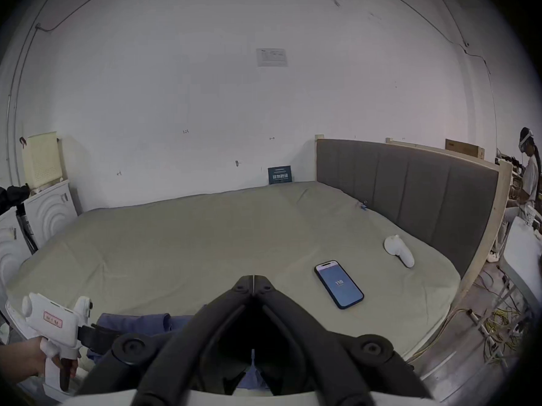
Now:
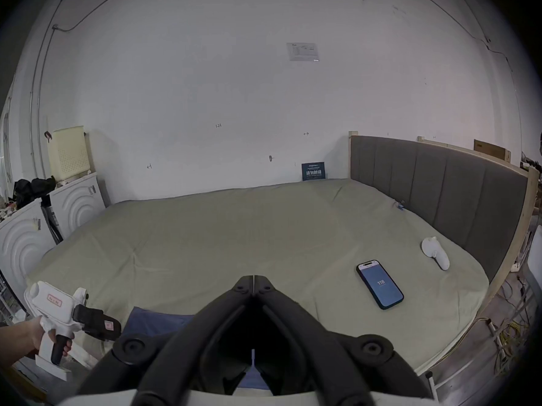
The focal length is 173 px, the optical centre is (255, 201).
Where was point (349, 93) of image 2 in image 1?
[316, 97]
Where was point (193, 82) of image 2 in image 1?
[162, 88]
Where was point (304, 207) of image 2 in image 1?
[267, 210]
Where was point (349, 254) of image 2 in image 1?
[308, 255]
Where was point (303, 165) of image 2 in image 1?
[270, 170]
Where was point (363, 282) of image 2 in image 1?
[321, 282]
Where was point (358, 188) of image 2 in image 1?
[322, 190]
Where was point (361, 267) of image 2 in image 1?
[319, 268]
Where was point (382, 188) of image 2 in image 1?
[347, 189]
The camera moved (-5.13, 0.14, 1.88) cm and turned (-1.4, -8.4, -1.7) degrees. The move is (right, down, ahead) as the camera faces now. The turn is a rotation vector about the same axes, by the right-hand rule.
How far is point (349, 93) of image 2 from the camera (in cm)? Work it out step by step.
Same point in image 1: (316, 97)
Lens distortion: too large to triangulate
Depth ~ 101.2 cm
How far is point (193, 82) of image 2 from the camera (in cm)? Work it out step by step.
Same point in image 1: (162, 88)
Lens distortion: too large to triangulate
Depth ~ 101.6 cm
